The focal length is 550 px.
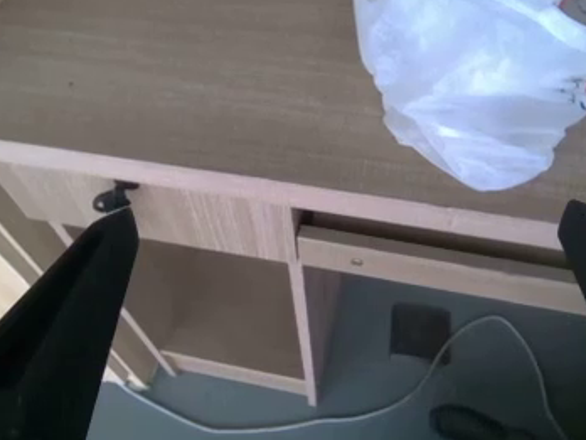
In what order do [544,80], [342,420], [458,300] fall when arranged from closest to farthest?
[544,80], [342,420], [458,300]

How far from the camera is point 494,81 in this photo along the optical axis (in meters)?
0.348

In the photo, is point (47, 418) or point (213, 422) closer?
point (47, 418)

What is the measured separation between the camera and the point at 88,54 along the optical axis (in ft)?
1.634

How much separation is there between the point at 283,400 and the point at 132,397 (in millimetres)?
295

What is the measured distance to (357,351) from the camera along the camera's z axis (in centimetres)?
107.1

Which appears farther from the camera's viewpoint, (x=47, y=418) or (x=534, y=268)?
(x=534, y=268)

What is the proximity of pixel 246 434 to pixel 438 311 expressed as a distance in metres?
0.448

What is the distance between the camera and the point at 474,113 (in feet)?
1.173

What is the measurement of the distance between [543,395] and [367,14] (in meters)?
0.876

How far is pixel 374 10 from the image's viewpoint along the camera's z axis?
1.285 feet

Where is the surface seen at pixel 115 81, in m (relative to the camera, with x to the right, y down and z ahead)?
(-0.152, -0.118, 0.477)

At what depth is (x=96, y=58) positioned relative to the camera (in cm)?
49.5

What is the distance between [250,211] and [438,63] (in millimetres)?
202

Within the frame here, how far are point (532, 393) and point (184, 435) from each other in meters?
0.655

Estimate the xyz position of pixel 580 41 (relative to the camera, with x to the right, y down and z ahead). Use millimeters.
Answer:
(171, -106, 330)

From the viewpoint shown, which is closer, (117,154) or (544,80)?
(544,80)

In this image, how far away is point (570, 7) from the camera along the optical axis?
49.7 cm

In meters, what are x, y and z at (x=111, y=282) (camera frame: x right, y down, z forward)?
(-0.038, 0.013, 0.114)

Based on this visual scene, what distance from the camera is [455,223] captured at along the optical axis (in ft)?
1.317

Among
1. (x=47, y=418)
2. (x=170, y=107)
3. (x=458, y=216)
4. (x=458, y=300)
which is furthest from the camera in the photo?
(x=458, y=300)

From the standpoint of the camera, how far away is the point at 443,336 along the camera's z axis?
3.525 ft

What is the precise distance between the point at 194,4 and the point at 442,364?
80.3 centimetres
